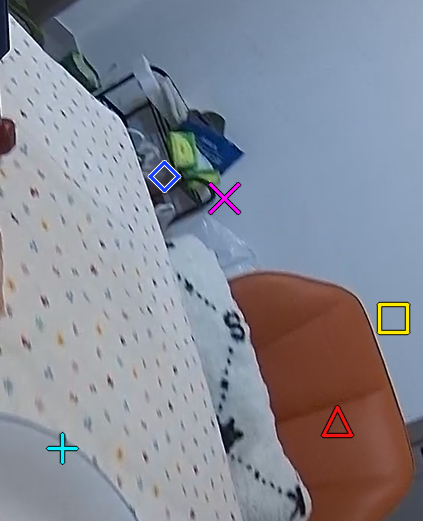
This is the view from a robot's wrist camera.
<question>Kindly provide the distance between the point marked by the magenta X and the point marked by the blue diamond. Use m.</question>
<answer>Looks like 0.25 m.</answer>
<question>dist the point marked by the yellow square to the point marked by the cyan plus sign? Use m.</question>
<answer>Best guess: 1.77 m.</answer>
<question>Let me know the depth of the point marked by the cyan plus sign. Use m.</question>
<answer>Around 0.23 m.</answer>
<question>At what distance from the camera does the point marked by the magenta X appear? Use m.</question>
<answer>The depth is 2.24 m.</answer>
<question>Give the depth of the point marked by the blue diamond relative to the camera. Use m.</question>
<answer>Its depth is about 2.16 m.</answer>
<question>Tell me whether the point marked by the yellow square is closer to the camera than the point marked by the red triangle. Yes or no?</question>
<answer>no</answer>
